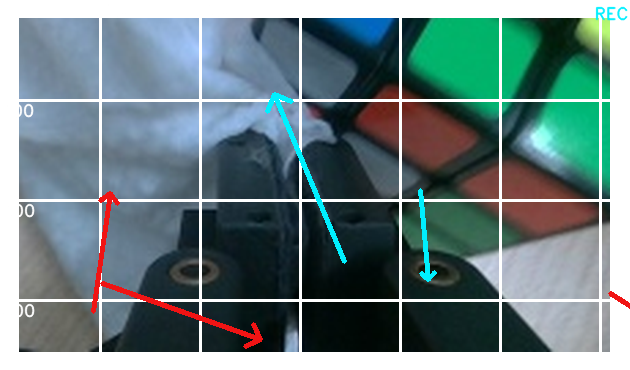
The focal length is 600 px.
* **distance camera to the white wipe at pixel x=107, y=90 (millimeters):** 87
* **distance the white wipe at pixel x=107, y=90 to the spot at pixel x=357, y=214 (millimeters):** 45
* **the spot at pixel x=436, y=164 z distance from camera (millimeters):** 89
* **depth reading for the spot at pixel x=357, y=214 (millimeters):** 68
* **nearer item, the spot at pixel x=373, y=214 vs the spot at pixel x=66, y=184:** spot at pixel x=373, y=214
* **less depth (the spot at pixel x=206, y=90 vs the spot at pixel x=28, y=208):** spot at pixel x=206, y=90
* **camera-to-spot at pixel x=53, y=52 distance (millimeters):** 92
